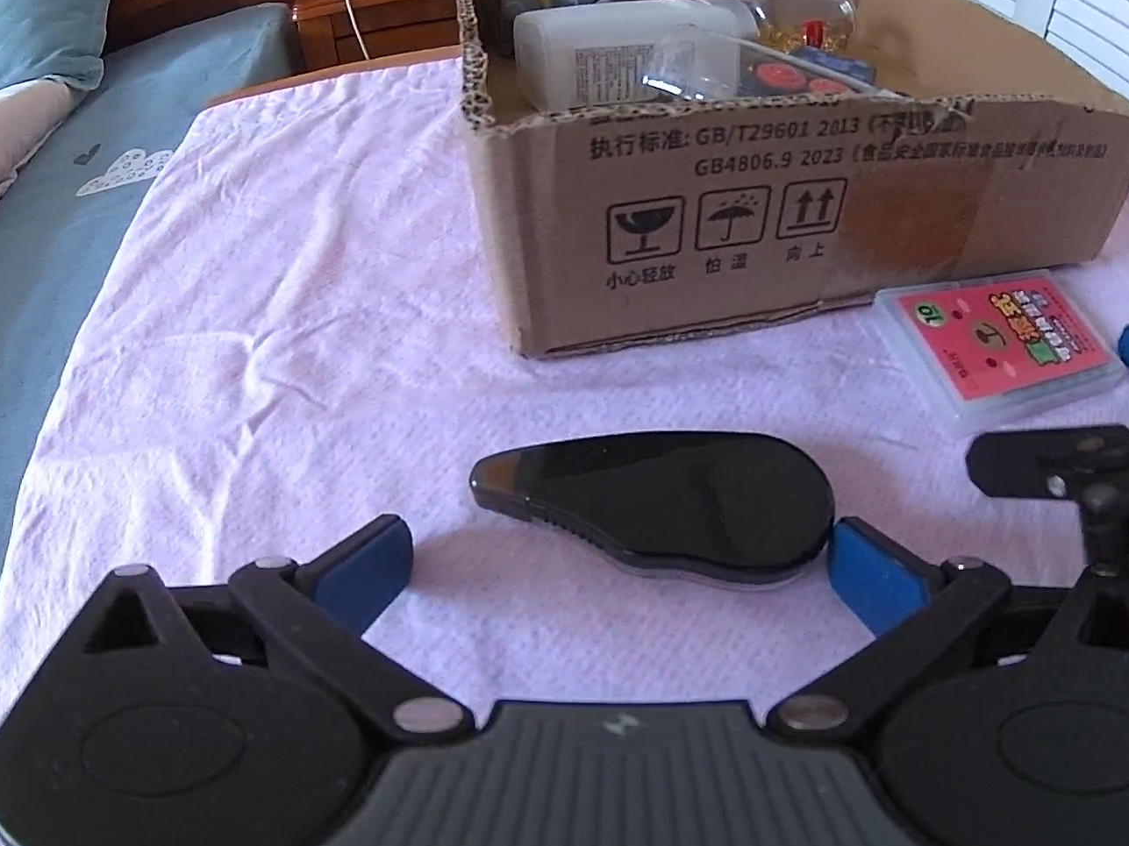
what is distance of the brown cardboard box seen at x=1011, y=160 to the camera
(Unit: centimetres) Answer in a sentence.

The camera is separated from the brown cardboard box seen at x=1011, y=160 by 18 centimetres.

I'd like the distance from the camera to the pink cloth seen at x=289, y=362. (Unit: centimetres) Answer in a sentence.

The camera is separated from the pink cloth seen at x=289, y=362 by 19 centimetres.

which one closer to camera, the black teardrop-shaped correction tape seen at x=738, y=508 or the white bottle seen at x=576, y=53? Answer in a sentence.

Between the black teardrop-shaped correction tape seen at x=738, y=508 and the white bottle seen at x=576, y=53, the one closer to the camera is the black teardrop-shaped correction tape.

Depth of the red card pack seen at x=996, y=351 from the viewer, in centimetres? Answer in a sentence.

The depth of the red card pack seen at x=996, y=351 is 19 centimetres.

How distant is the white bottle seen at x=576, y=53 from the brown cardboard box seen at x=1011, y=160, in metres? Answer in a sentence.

The vector from the brown cardboard box seen at x=1011, y=160 to the white bottle seen at x=576, y=53 has a length of 0.16 metres.

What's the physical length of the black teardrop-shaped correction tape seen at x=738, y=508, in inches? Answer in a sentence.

The longest side of the black teardrop-shaped correction tape seen at x=738, y=508 is approximately 3 inches.

